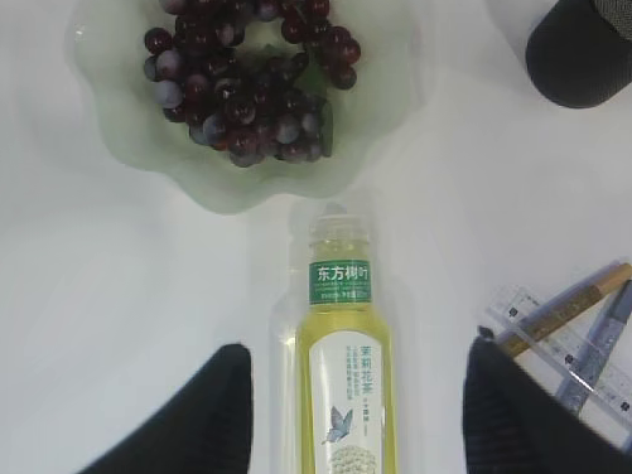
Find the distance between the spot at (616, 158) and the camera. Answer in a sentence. From the look of it, the spot at (616, 158) is 466 mm from the camera.
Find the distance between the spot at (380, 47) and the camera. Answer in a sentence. From the look of it, the spot at (380, 47) is 433 mm from the camera.
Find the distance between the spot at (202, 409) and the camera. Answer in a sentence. From the look of it, the spot at (202, 409) is 93 mm from the camera.
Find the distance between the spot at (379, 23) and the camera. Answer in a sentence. From the look of it, the spot at (379, 23) is 431 mm from the camera.
